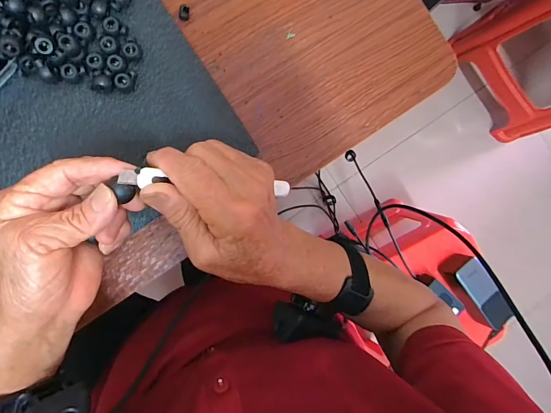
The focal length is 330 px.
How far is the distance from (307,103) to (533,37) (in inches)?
40.68

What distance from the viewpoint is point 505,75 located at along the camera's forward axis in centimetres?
81.3

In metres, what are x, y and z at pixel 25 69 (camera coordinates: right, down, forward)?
(-0.226, -0.124, 0.282)

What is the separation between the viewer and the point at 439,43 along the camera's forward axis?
1.203 feet

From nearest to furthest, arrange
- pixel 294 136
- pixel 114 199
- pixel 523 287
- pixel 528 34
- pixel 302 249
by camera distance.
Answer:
1. pixel 114 199
2. pixel 302 249
3. pixel 294 136
4. pixel 528 34
5. pixel 523 287

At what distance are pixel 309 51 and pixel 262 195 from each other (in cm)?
20.9

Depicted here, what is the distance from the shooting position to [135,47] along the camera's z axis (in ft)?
0.986

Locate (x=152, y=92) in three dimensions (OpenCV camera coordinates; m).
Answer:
(-0.120, -0.111, 0.312)

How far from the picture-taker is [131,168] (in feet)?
0.669

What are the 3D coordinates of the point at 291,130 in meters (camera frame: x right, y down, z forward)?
(0.017, -0.081, 0.348)

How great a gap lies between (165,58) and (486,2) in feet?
3.233

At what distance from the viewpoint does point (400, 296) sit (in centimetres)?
32.3

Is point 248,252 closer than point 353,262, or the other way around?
point 248,252

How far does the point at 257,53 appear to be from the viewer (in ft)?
1.108

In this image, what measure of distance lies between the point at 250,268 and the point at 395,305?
16.2cm

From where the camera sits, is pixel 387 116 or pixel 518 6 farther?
pixel 518 6

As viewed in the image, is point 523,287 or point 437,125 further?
point 523,287

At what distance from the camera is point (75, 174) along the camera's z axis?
0.197 meters

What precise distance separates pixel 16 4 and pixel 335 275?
0.351 meters

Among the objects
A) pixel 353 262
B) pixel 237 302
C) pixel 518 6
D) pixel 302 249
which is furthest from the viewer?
pixel 518 6

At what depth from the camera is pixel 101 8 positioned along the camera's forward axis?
0.287 metres

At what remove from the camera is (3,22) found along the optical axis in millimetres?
255

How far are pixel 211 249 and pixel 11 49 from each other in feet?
0.826
